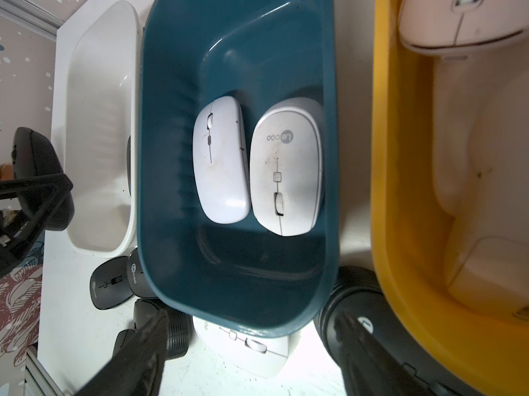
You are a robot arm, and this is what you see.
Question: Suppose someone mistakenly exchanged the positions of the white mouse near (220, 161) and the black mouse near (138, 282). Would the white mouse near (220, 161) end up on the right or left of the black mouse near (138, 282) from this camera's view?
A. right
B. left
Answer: B

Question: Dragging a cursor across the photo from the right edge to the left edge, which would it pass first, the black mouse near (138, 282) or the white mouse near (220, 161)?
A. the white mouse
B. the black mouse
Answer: A

